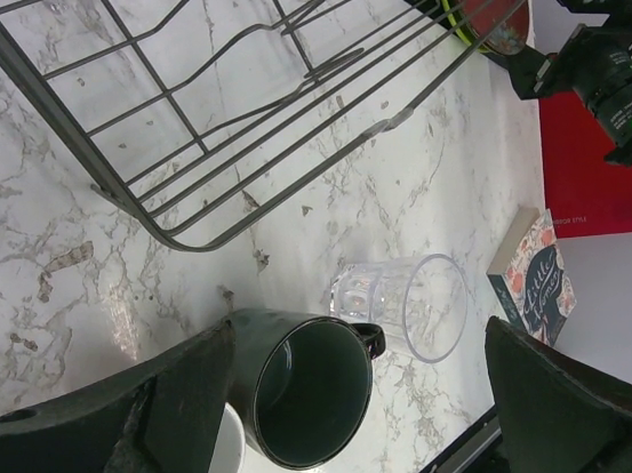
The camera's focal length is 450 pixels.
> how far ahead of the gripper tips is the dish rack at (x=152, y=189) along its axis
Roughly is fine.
about 12 centimeters
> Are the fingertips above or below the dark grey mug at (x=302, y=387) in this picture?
above
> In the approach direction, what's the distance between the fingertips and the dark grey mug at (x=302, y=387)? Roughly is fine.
about 7 centimeters
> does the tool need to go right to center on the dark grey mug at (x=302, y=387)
no
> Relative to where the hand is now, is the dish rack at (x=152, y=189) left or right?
left
